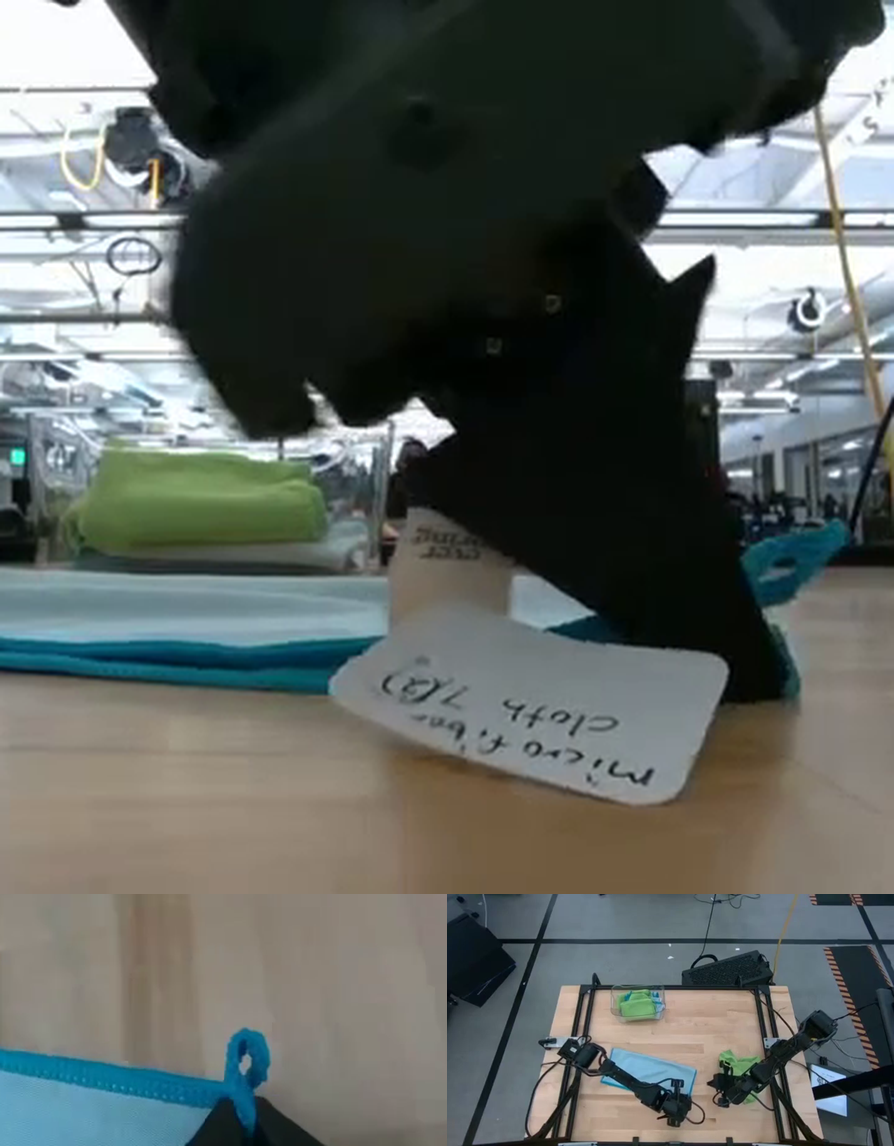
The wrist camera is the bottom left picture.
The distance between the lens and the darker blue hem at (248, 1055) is 10.7 cm.
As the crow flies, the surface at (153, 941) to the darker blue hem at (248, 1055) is 4.9 cm.
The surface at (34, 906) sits 13.4 cm from the camera.
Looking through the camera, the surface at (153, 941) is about 12.5 cm away.
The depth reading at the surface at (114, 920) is 12.9 cm.
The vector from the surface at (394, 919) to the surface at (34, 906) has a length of 11.8 cm.
